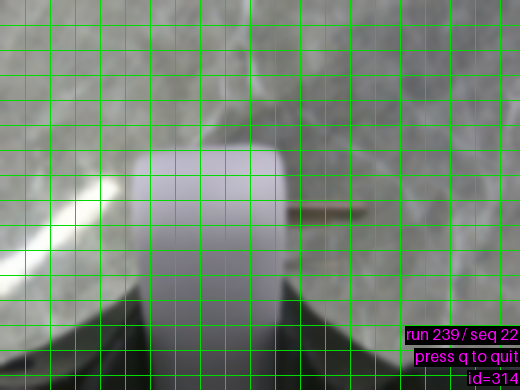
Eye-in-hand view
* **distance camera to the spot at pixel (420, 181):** 24.4 cm.
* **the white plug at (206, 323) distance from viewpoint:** 10.6 cm.
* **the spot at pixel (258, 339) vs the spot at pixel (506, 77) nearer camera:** The spot at pixel (258, 339).
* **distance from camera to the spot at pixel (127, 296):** 11.6 cm.
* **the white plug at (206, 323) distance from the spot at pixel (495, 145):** 19.9 cm.
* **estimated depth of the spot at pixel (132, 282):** 24.2 cm.
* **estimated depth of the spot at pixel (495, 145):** 24.4 cm.
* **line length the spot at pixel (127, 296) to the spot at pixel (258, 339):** 3.5 cm.
